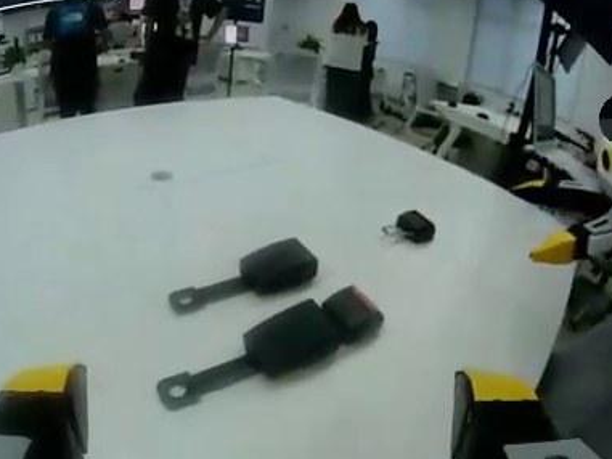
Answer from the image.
Operator: Depth estimate for point (513, 81), please. Give it in meters. Answer in JSON.
Robot: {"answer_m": 4.02}
Operator: Are the camera and point (102, 201) separated by more than 0.89 m? Answer in JSON.
Robot: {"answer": false}
Operator: I'd like the distance from the camera to point (405, 7). Give it in meters. Answer in JSON.
Robot: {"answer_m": 4.78}
Operator: If I'm looking through this camera, how far away is point (477, 312)? Give it in meters. Answer in JSON.
Robot: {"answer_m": 0.36}
Operator: How much distance separates the camera from point (199, 315)? Give it in meters. Answer in JSON.
Robot: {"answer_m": 0.30}
Operator: Can you tell me whether point (241, 92) or point (45, 26) is closer to the camera? Answer in JSON.
Robot: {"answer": "point (45, 26)"}
Operator: If I drew a straight line from point (102, 201) to point (45, 26), how long would it be? Give it in meters. Answer in JSON.
Robot: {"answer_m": 2.75}
